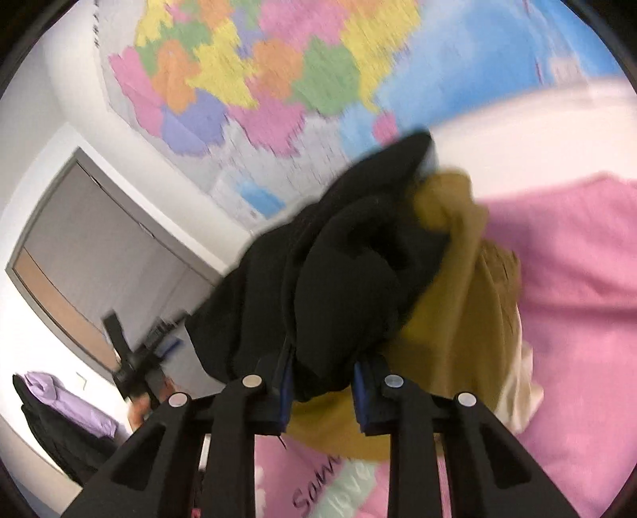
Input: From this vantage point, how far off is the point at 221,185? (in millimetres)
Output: 394 millimeters
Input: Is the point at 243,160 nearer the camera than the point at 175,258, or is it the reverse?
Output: the point at 243,160
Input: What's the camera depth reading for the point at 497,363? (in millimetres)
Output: 96 millimeters
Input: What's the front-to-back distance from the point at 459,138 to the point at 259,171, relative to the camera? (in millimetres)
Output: 167 millimeters
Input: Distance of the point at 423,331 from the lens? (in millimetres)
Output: 97 millimeters
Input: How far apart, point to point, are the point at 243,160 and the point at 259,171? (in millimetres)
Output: 28 millimeters
